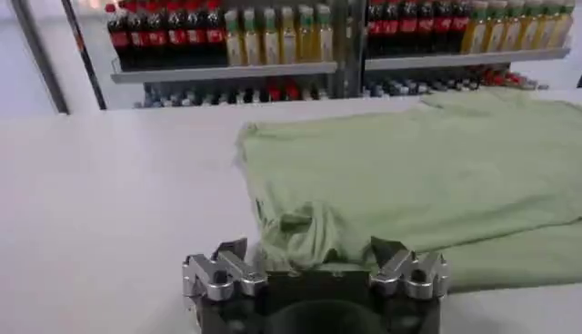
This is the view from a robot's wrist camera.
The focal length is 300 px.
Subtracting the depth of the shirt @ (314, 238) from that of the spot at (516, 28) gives 97.2 centimeters.
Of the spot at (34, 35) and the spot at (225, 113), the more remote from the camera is the spot at (34, 35).
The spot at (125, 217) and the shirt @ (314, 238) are 17.5 centimeters apart.
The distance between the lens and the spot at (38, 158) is 38.5 centimeters.
